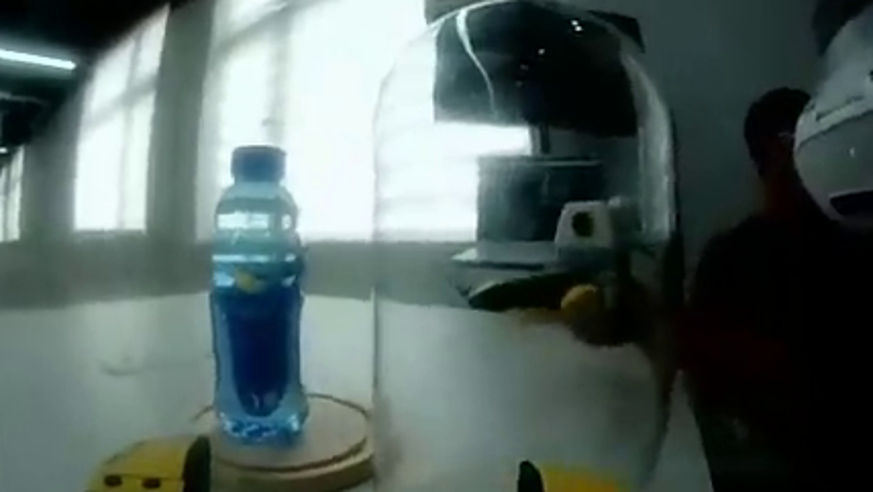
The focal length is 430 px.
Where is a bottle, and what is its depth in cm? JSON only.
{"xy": [258, 258], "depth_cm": 27.3}
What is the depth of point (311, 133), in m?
1.86
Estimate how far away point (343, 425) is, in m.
0.33
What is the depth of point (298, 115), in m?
1.91
